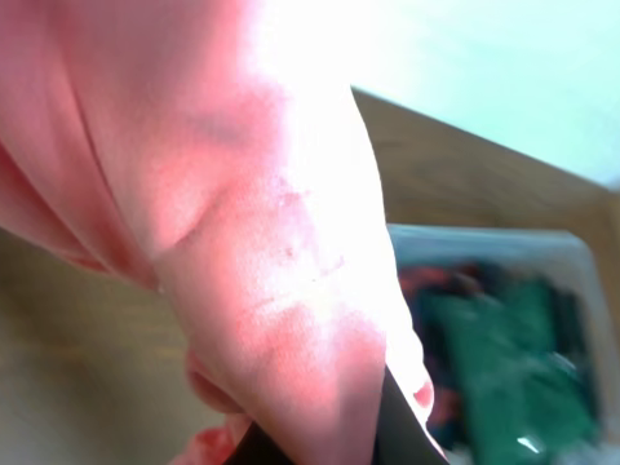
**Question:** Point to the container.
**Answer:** [486, 239]

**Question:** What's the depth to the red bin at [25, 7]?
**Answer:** The camera can't see the red bin from here.

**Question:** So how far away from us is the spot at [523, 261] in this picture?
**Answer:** 21.3 inches

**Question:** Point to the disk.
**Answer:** I don't see any disk in this image.

